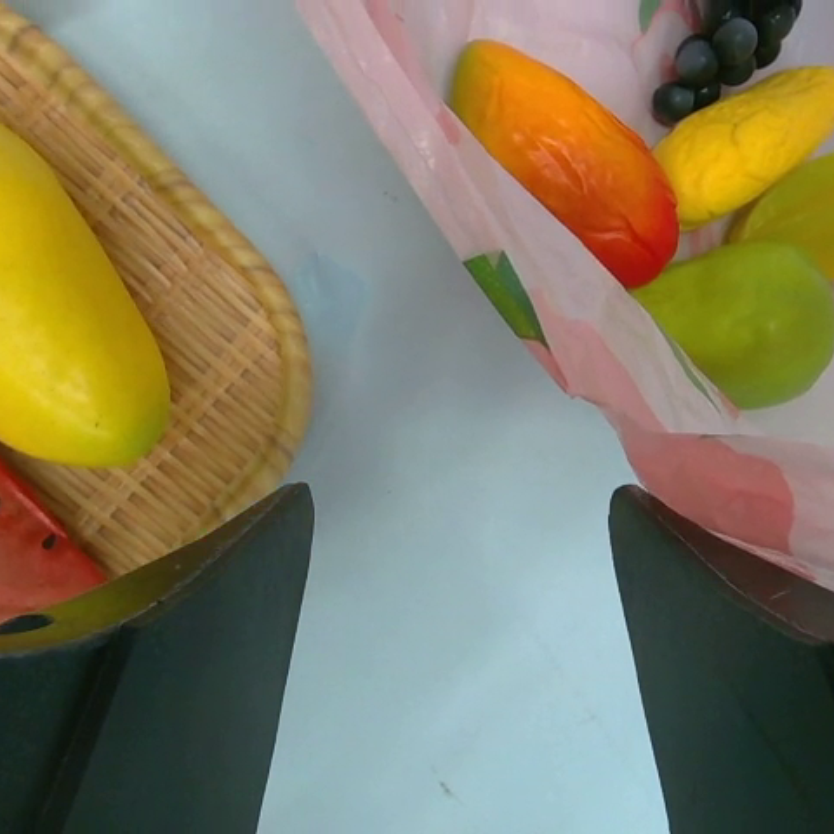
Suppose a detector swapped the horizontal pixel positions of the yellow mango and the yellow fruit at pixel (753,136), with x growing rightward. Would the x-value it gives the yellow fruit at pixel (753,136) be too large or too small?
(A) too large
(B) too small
B

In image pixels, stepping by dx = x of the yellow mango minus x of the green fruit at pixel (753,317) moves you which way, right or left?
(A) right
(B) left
B

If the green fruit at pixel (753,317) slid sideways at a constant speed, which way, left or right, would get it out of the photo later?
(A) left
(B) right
A

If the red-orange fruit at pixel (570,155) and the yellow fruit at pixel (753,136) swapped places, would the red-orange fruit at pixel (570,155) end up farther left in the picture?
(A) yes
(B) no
B

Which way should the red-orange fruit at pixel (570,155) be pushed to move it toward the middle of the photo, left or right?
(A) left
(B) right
A

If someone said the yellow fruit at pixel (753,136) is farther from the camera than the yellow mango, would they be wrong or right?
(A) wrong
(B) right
B

